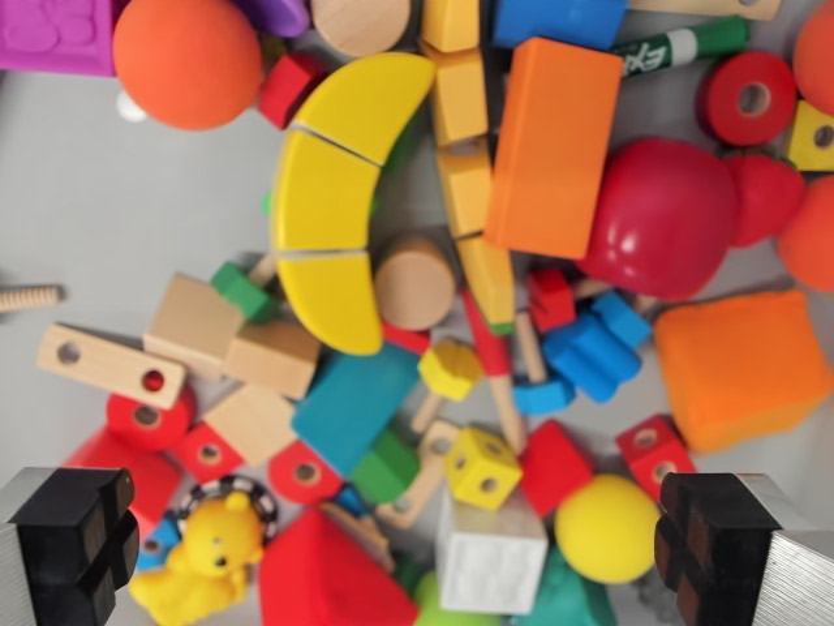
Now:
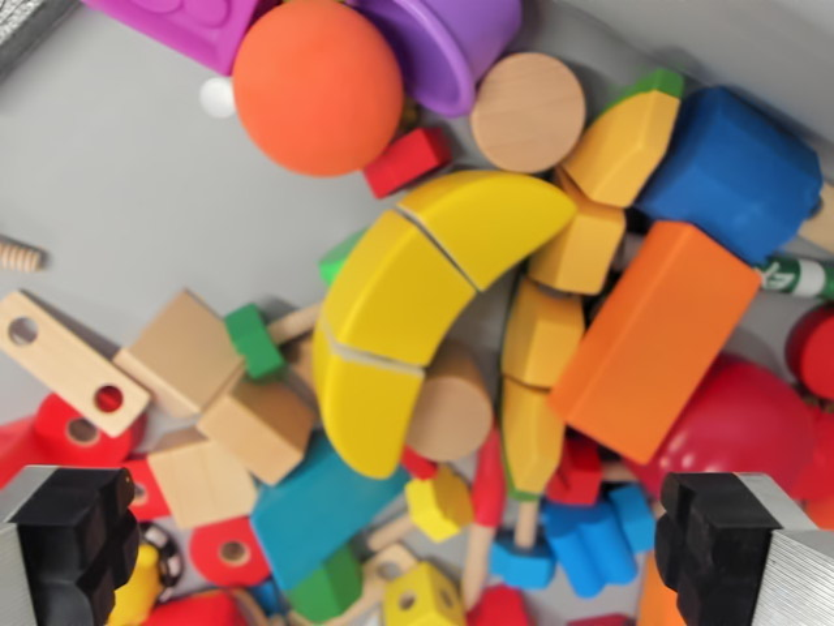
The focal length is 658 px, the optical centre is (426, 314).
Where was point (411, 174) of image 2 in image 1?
[292, 95]
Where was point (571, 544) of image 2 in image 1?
[569, 359]
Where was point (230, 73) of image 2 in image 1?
[115, 73]
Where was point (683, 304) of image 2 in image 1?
[557, 107]
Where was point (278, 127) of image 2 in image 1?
[161, 96]
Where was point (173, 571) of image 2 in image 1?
[269, 508]
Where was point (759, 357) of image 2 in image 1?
[677, 136]
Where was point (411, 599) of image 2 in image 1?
[462, 459]
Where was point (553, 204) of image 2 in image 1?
[409, 66]
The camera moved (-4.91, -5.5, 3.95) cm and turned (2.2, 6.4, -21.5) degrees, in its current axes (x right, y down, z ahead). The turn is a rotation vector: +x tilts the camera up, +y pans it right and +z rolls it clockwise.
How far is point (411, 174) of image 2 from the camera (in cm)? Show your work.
Same point in image 1: (292, 95)
Lens distortion: small
With the camera's turn undone = (292, 95) rotated by (-2.2, -6.4, 21.5) degrees = (304, 70)
Parallax in x = 304 - 411 = -107 px
Pixels from centre = 304 - 426 = -122 px
Depth = (focal length * move right - pixels from centre * move ahead) / parallax = (658 * (-4.91) - (-122) * 3.95) / (-107) = (-3230.78 - (-481.9)) / (-107) = -2748.88 / (-107) = 25.7 cm
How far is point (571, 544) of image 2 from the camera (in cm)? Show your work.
Same point in image 1: (569, 359)
Lens distortion: small
With the camera's turn undone = (569, 359) rotated by (-2.2, -6.4, 21.5) degrees = (465, 418)
Parallax in y = 418 - 544 = -126 px
Pixels from centre = 418 - 314 = 104 px
Depth = (focal length * move down - pixels from centre * move ahead) / parallax = (658 * (-5.5) - 104 * 3.95) / (-126) = (-3619 - 410.8) / (-126) = -4029.8 / (-126) = 32.0 cm
